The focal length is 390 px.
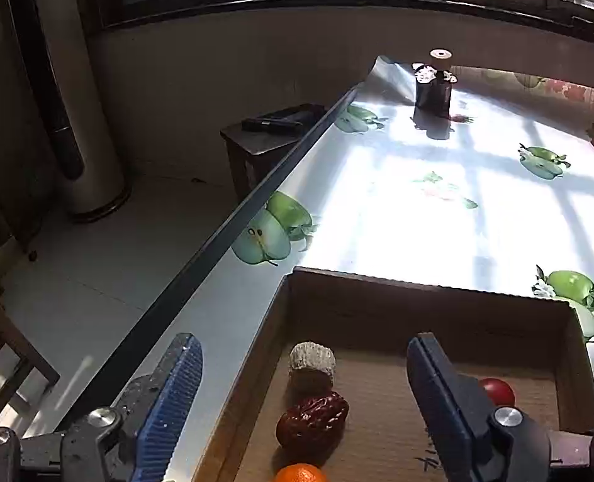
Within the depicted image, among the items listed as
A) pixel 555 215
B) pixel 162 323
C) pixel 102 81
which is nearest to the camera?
pixel 162 323

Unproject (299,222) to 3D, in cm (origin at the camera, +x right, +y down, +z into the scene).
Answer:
(0.3, -1.7, 34.5)

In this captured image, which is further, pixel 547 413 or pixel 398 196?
pixel 398 196

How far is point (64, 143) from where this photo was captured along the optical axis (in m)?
1.439

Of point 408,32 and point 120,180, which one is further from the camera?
point 120,180

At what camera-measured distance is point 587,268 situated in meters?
0.274

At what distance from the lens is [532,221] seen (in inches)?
12.94

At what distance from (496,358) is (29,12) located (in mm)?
1763

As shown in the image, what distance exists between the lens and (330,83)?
126.3 cm

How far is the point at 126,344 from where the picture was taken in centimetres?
25.3

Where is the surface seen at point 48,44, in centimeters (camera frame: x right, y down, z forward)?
(-101.0, -78.6, 117.5)

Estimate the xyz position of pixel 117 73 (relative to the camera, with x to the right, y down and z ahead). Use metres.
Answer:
(-0.835, -0.776, 1.540)

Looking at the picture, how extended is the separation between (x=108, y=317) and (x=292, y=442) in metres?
1.284

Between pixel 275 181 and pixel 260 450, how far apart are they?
25.0 cm

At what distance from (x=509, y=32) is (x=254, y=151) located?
86.1 cm

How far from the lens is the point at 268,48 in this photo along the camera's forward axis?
1257 mm

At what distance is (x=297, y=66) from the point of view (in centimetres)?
126.9

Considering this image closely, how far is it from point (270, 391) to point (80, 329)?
1.273 meters

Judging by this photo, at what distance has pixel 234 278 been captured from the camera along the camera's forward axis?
0.924ft

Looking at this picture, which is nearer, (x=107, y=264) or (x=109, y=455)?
(x=109, y=455)

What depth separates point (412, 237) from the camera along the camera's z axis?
328mm

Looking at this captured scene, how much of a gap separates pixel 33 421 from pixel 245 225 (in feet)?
3.823

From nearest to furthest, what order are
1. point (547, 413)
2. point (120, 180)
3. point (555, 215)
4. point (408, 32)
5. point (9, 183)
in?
point (547, 413)
point (555, 215)
point (408, 32)
point (9, 183)
point (120, 180)
